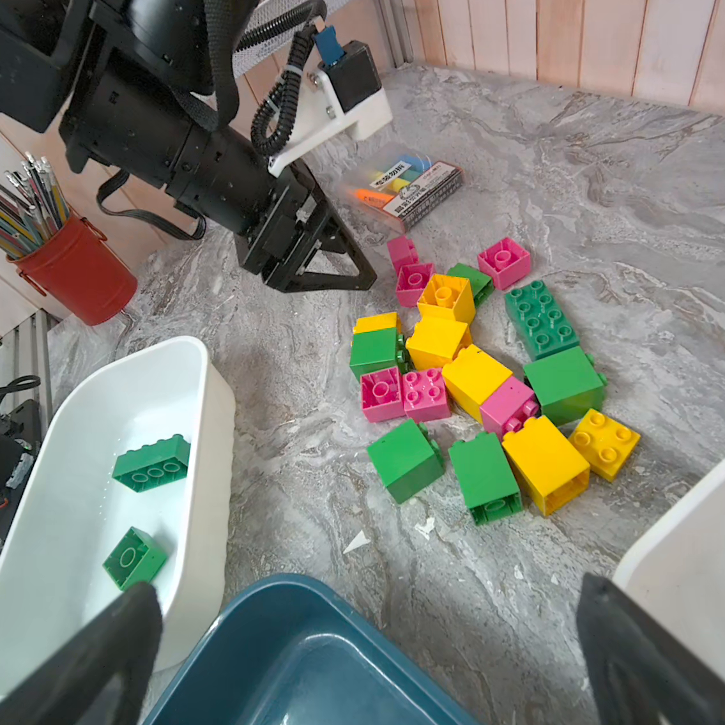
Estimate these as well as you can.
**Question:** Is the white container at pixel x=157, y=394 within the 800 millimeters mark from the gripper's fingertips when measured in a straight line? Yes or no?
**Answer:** Yes

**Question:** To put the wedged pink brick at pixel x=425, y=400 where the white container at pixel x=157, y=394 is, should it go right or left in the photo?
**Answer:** Left

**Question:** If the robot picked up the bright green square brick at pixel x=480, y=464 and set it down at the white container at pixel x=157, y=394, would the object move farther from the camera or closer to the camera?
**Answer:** Farther

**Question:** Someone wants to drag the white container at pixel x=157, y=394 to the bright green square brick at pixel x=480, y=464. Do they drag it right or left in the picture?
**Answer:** Right

